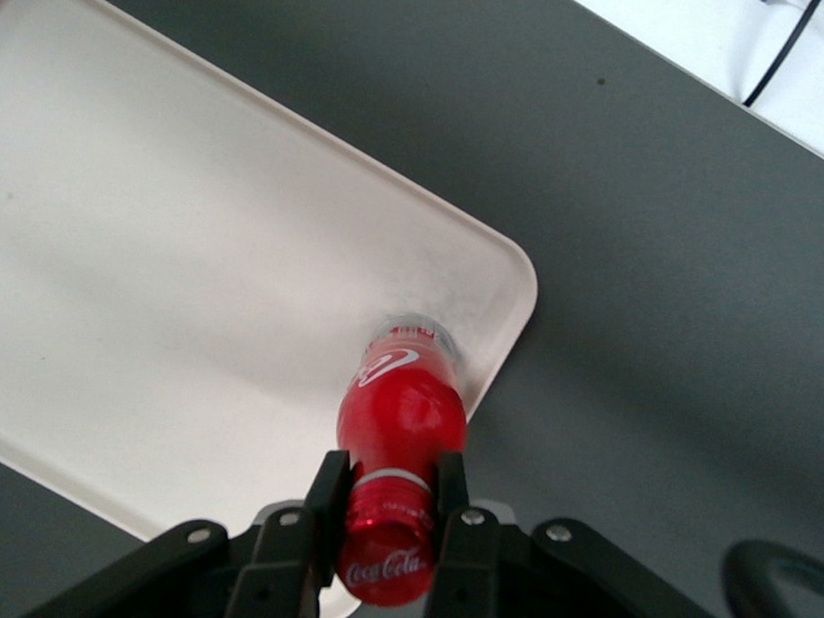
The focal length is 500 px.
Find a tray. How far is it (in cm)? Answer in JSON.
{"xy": [207, 256], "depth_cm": 30.4}
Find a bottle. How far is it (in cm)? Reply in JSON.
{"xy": [402, 417], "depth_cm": 16.3}
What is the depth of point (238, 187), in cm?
30.4
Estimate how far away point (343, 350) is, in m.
0.308
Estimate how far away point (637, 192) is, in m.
0.312
